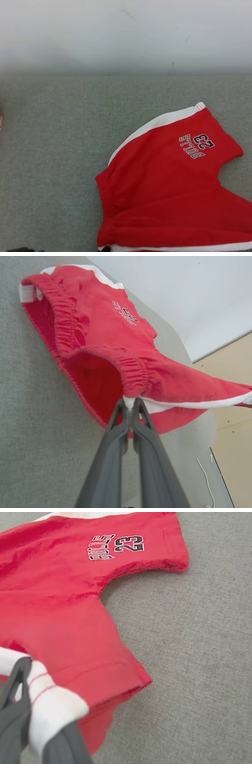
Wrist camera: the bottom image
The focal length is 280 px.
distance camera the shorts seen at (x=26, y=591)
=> It's about 0.268m away.
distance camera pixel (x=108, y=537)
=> It's about 0.330m away.
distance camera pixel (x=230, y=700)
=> It's about 0.228m away.
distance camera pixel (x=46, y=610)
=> It's about 0.254m away.
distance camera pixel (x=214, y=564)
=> It's about 0.301m away.
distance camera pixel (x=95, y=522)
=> It's about 0.353m away.
